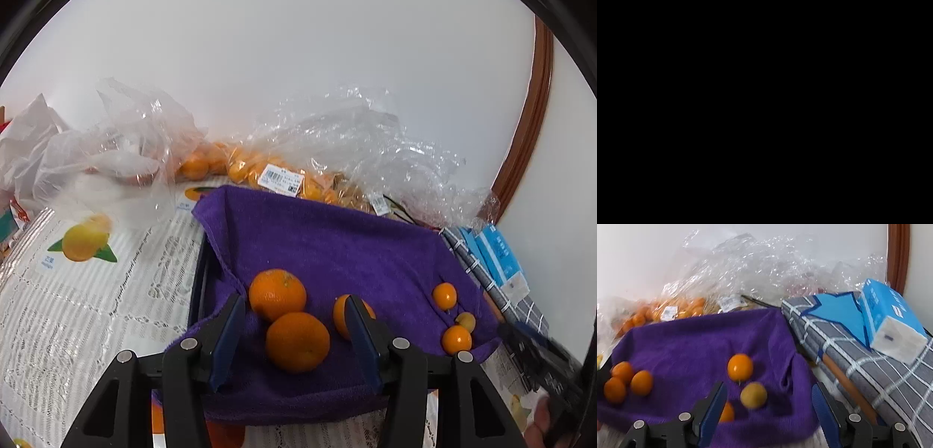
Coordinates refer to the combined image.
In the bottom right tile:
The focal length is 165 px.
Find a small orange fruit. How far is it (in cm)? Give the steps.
Pixel: (739, 368)
Opposite edges: (740, 353), (740, 381)
Size in pixels = 381 - 353 = 28 px
Real size ≈ 3.3 cm
Distance from the camera = focal length · real size / size in pixels = 165 · 3.3 / 28 = 19.4 cm
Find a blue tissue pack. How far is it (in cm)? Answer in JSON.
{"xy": [892, 323], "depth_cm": 16.3}
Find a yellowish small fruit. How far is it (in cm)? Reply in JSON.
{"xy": [754, 396], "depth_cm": 15.8}
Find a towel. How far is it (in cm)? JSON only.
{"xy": [701, 347], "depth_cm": 26.1}
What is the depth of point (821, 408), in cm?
9.1
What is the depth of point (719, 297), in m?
0.338
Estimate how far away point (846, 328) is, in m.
0.224
